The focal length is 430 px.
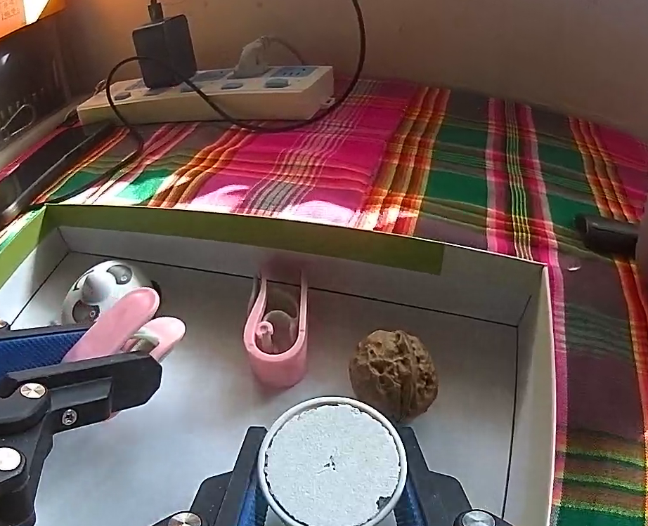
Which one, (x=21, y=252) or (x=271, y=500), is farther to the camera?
(x=21, y=252)

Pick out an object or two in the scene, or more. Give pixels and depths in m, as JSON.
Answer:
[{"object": "white ball-shaped gadget", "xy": [102, 288], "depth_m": 0.162}, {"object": "pink clip", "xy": [117, 318], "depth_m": 0.129}, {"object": "phone", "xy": [39, 178], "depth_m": 0.286}, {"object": "pink clip-like holder", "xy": [275, 333], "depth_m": 0.152}, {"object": "power strip", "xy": [216, 93], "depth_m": 0.333}, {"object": "walnut", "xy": [392, 374], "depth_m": 0.125}]

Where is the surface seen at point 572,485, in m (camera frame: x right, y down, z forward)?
(0.084, 0.071, 0.113)

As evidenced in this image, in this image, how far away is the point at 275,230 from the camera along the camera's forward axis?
167 mm

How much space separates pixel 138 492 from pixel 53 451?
44 mm

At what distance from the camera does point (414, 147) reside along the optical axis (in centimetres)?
28.6

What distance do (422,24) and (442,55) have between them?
3.5 centimetres

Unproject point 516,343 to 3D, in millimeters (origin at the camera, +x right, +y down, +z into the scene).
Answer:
(75, 29, 155)

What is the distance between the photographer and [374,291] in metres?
0.172

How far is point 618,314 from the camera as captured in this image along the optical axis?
0.168 metres

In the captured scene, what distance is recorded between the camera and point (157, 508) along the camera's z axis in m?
0.117

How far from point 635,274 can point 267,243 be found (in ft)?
0.617

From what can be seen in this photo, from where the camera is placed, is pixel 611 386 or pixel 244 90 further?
pixel 244 90

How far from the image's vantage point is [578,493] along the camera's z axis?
11.0 centimetres

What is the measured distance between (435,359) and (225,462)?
8.3 centimetres

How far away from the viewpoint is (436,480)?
85 mm

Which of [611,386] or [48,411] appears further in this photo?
[611,386]

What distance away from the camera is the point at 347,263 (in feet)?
0.548
